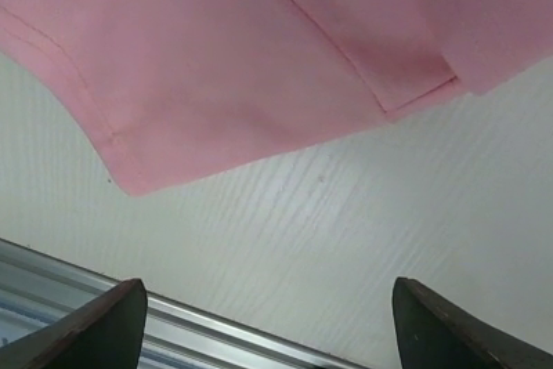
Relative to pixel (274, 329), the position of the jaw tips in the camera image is higher.
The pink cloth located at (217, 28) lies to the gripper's left.
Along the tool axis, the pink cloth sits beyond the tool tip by 4 inches.
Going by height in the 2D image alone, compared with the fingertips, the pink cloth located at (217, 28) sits higher.
